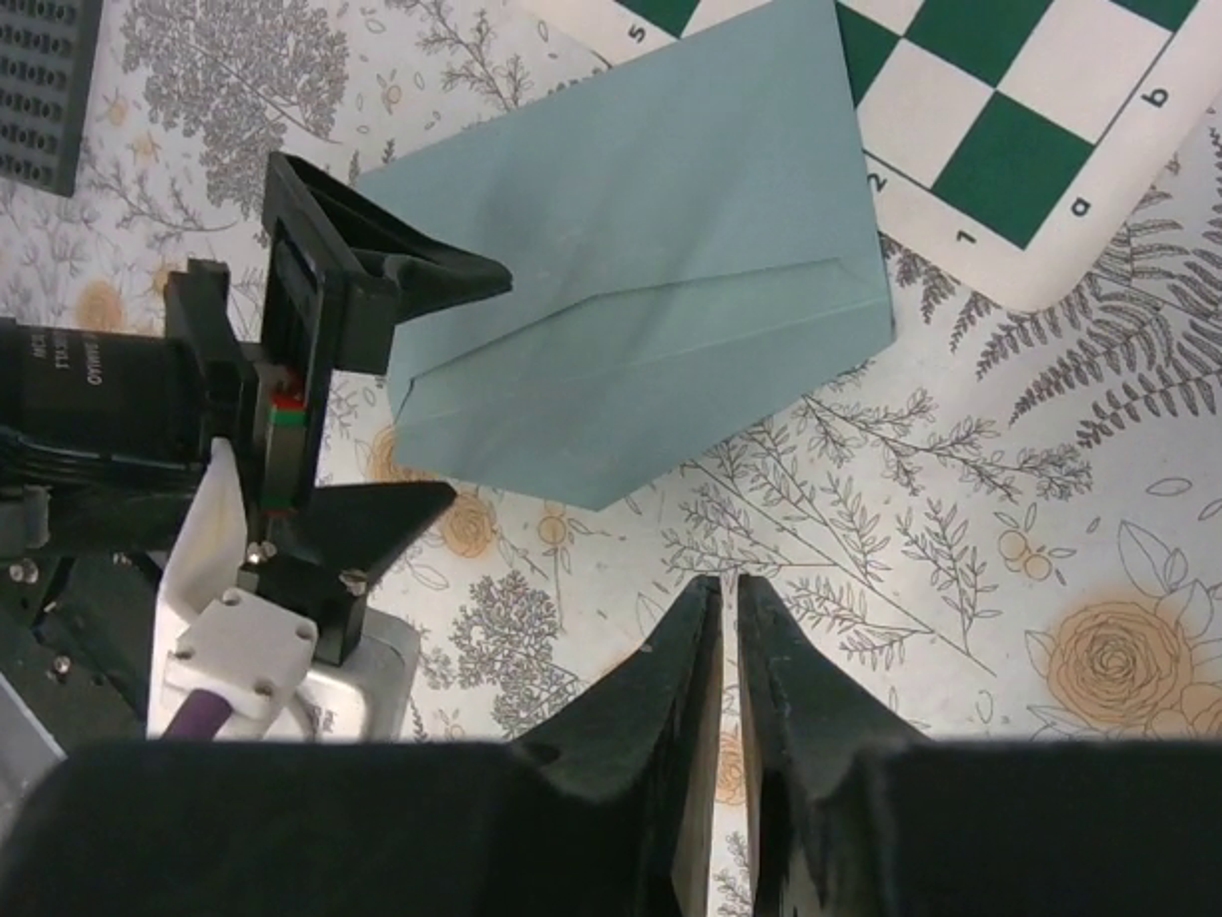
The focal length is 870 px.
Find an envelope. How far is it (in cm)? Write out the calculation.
Location: (664, 198)
Edge pixels: (556, 92), (705, 447)
Size in pixels = √((705 - 556)² + (447 - 92)²) = 385 px
Real size ≈ 15.1 cm
Distance from the camera = focal length × real size / size in pixels = 870 × 15.1 / 385 = 34.1 cm
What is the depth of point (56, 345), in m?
0.198
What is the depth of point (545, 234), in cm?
33.9
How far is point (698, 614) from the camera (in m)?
0.120
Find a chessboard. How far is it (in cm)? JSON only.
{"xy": [1033, 100], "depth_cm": 26.9}
